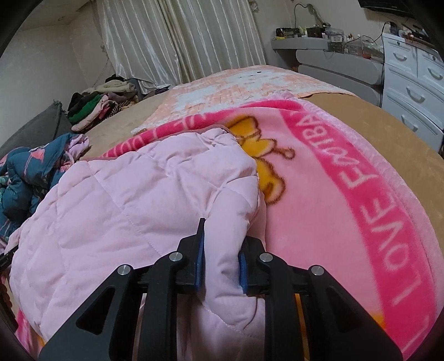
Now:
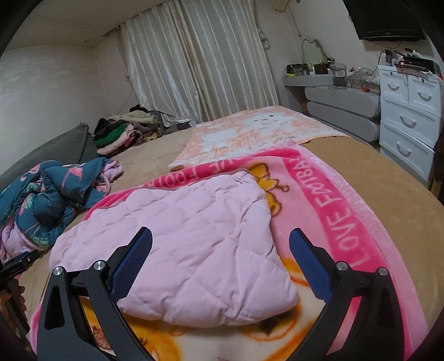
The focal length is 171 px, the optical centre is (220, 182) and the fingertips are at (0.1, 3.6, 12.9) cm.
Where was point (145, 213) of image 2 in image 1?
[67, 200]
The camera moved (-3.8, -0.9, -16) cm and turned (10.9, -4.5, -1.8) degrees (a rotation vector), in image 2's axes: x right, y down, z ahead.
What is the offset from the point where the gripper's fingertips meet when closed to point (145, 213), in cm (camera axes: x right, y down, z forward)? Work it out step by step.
In image 1: (67, 200)
Lens distortion: too large to triangulate
Estimated depth ≈ 30.7 cm
Right of the camera ≈ -14.7 cm
Down from the camera ≈ 6.1 cm
From the fingertips = (right, down, depth) - fingertips = (-14.7, 6.1, 30.7) - (0.1, 3.6, 12.9) = (-14.8, 2.5, 17.8) cm
Is that point where the fingertips would close? no
